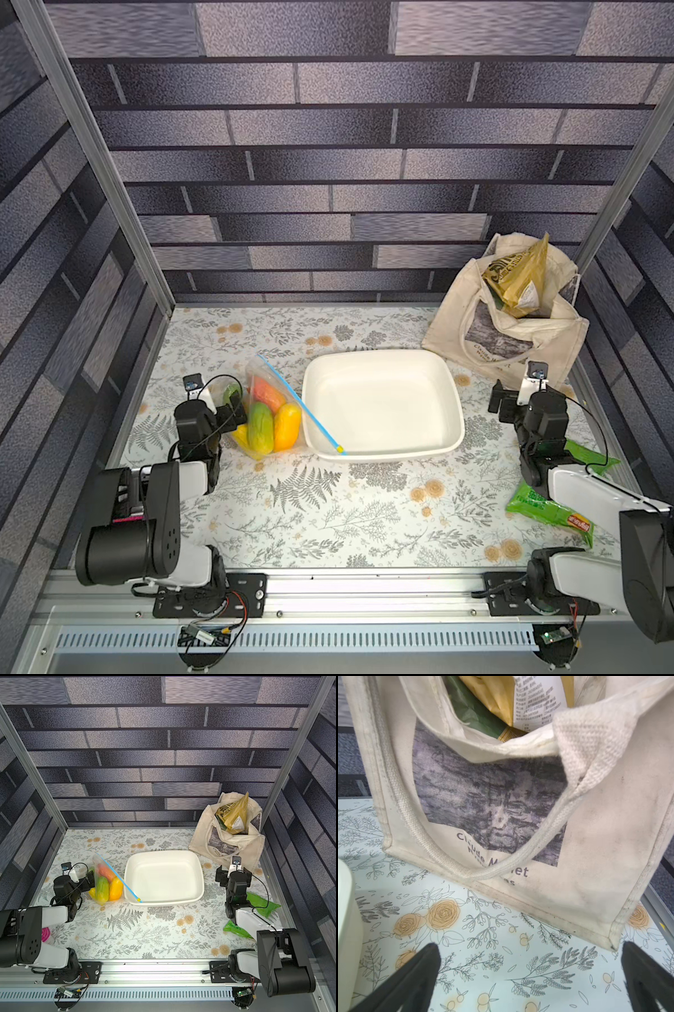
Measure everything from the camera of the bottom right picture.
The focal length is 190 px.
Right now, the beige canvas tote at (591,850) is 5.0 inches from the gripper tips.
